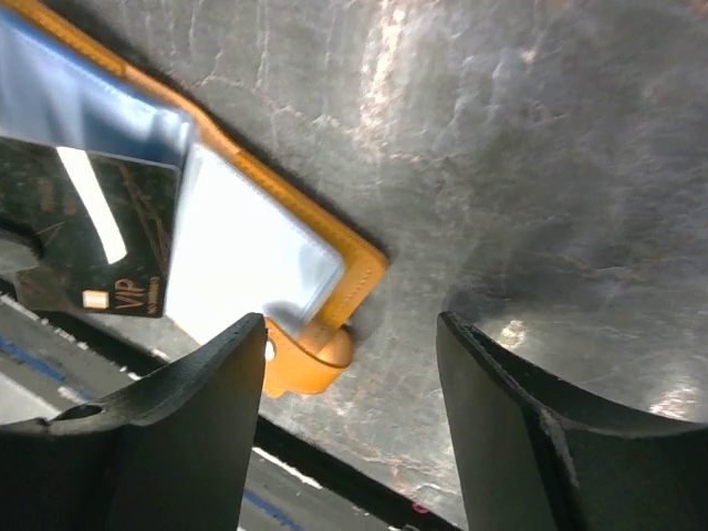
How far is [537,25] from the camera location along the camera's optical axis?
0.098 m

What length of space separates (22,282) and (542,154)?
0.615ft

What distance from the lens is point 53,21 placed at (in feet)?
0.480

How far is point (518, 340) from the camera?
143mm

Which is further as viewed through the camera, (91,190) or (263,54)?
(91,190)

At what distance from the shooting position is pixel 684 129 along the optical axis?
0.315 ft

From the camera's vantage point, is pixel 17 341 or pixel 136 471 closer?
pixel 136 471

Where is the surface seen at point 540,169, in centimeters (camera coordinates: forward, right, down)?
(11.3, 4.4, -2.3)

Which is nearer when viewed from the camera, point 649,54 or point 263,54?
point 649,54

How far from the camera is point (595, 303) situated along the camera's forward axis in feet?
0.411

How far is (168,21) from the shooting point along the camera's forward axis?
0.451ft

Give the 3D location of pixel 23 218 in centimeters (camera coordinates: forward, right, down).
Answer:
(16.3, -11.3, -1.6)

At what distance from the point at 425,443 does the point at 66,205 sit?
15.9 cm

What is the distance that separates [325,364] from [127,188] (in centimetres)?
9.1

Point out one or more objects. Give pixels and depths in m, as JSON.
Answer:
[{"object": "black card", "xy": [90, 237], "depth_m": 0.174}]

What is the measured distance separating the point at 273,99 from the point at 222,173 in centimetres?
3.0

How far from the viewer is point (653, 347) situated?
125 millimetres

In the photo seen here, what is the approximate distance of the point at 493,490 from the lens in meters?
0.091
